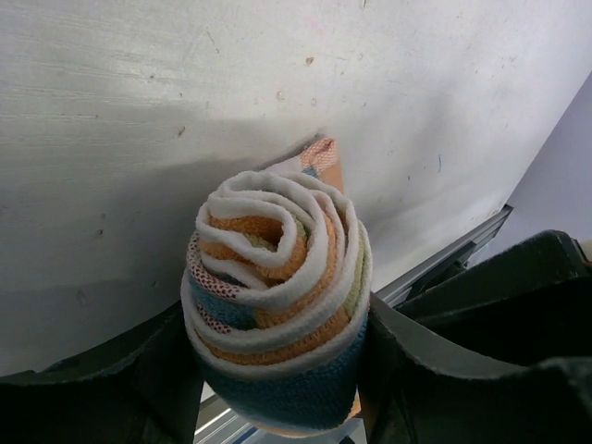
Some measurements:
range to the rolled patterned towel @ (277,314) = 86 mm.
